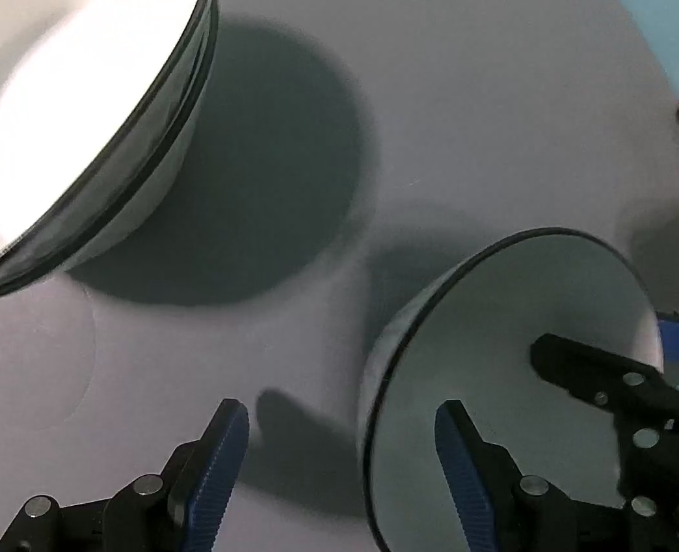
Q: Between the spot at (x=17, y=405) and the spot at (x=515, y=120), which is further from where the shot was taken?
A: The spot at (x=515, y=120)
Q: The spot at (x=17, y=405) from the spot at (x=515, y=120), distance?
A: Around 9.9 in
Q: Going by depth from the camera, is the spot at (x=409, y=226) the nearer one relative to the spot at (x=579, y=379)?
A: No
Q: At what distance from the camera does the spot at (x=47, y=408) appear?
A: Around 4.8 in
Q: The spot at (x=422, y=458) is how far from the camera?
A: Around 5.2 in
